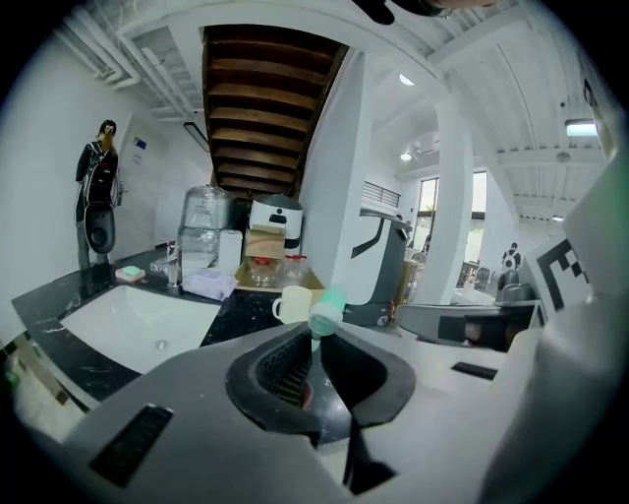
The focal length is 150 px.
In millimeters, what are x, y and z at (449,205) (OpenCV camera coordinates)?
(1118, -372, 955)

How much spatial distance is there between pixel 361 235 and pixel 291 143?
1579 millimetres

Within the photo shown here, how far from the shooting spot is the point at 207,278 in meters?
0.435

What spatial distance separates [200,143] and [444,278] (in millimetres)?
4410

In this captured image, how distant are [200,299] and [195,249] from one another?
128.6cm

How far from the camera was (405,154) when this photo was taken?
5.532 m

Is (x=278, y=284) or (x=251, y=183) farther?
(x=251, y=183)

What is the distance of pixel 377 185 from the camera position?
6.164m

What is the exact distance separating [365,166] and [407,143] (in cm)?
678.8

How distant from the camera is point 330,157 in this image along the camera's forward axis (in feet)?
3.999

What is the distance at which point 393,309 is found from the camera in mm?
1367

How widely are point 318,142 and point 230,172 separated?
1.429m

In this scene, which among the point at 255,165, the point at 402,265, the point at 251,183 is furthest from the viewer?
the point at 251,183

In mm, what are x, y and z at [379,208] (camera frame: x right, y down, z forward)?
(3042, -1964, 6500)

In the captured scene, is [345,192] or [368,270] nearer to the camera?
[345,192]

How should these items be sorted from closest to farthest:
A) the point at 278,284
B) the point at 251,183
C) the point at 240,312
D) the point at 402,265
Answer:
the point at 240,312 < the point at 278,284 < the point at 402,265 < the point at 251,183

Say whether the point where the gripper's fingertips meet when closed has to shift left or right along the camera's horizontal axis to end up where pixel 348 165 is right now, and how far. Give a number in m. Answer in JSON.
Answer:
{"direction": "right", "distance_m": 0.203}

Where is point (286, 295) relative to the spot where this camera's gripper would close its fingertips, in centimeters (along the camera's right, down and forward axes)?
(-8.7, 7.4, 28.9)

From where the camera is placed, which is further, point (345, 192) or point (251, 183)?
point (251, 183)

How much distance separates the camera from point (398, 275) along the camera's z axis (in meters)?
1.351

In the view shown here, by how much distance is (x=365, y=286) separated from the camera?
1.256 metres

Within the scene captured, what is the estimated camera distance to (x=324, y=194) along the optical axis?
124.3 cm

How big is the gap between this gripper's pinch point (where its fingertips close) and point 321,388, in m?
0.235

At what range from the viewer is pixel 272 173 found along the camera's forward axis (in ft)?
7.176

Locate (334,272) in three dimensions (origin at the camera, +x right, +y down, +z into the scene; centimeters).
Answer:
(12.0, 13.5, 89.1)

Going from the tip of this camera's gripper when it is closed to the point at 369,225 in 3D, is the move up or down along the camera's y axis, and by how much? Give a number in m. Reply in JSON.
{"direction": "up", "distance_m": 0.259}

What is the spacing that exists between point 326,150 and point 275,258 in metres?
1.198
